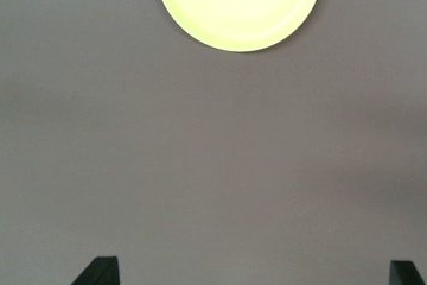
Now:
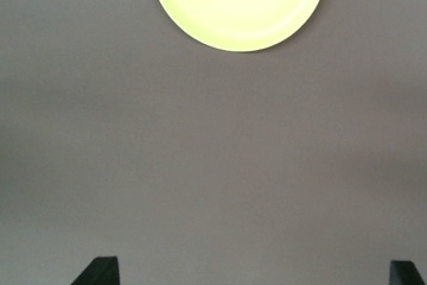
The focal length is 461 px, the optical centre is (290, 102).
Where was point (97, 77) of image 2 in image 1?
[100, 76]
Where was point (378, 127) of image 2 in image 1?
[369, 126]
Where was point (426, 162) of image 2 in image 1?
[414, 159]
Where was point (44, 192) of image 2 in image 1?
[43, 189]
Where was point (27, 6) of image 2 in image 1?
[34, 6]
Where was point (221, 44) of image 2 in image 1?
[220, 44]
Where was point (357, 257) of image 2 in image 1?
[348, 252]
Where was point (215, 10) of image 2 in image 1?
[215, 12]
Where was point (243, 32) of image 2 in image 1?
[242, 33]
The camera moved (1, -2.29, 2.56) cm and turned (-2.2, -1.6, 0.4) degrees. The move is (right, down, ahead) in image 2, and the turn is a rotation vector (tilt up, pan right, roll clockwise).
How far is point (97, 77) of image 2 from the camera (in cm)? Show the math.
Match in image 1: (100, 76)
Lens distortion: small
Corrected for the turn = (100, 76) rotated by (2.2, 1.6, -0.4) degrees = (114, 60)
Disparity in x = 114 - 97 = 17 px
Pixels from centre = 114 - 290 = -176 px
Depth = (focal length · move right - pixels from centre · move ahead) / disparity = (461 · 1 - (-176) · 2.56) / 17 = (461 - (-450.56)) / 17 = 911.56 / 17 = 53.6 cm
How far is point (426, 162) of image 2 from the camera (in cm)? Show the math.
Match in image 1: (414, 159)
Lens distortion: small
Corrected for the turn = (414, 159) rotated by (2.2, 1.6, -0.4) degrees = (428, 141)
Disparity in y = 141 - 162 = -21 px
Pixels from centre = 141 - 102 = 39 px
Depth = (focal length · move down - pixels from centre · move ahead) / disparity = (461 · (-2.29) - 39 · 2.56) / (-21) = (-1055.69 - 99.84) / (-21) = -1155.53 / (-21) = 55.0 cm
